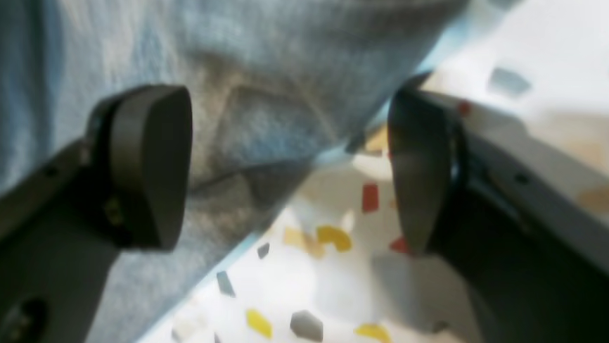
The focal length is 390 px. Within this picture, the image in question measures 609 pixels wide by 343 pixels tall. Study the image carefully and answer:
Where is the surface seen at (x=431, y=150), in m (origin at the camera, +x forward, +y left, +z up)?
(0.084, -0.027, 0.005)

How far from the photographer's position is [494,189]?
72mm

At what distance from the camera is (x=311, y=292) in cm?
14.5

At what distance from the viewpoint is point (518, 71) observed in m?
0.097

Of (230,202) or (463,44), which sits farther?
(230,202)

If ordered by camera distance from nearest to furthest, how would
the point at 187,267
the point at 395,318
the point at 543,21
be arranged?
1. the point at 543,21
2. the point at 395,318
3. the point at 187,267

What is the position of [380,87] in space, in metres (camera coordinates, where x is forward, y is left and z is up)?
(0.098, -0.019, 0.022)

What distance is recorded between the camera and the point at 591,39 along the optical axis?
0.089 meters

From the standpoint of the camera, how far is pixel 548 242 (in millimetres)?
61

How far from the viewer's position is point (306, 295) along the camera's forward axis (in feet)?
0.479

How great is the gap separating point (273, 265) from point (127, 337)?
113 mm

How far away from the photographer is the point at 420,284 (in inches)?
4.88

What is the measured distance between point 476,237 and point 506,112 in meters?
0.041

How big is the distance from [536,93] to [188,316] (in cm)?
16.4

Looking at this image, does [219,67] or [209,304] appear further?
[209,304]

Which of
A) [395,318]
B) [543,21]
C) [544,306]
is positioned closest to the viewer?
[544,306]

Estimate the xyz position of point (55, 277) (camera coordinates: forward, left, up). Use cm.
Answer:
(6.8, 4.5, -1.9)

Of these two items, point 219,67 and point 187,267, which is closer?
point 219,67

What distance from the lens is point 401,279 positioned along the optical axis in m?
0.127

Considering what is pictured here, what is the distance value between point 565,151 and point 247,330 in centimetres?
13.2

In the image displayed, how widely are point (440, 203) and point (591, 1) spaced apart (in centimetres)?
5.9

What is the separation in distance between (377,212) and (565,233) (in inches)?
2.62

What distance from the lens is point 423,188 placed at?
0.284 feet
